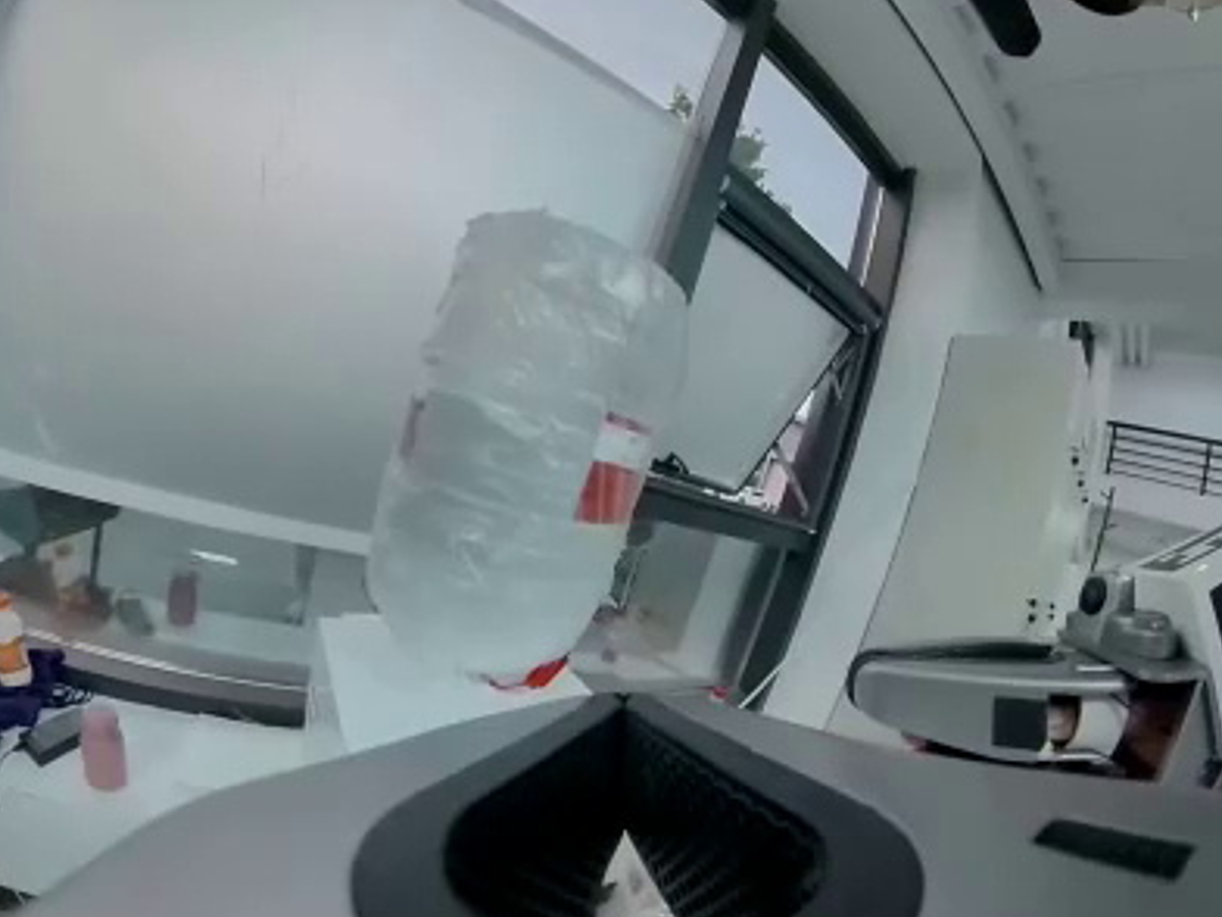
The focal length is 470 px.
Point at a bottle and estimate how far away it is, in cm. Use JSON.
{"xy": [531, 441], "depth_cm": 38.9}
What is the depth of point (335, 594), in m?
0.925
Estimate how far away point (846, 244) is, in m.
1.649
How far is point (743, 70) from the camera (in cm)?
108.9
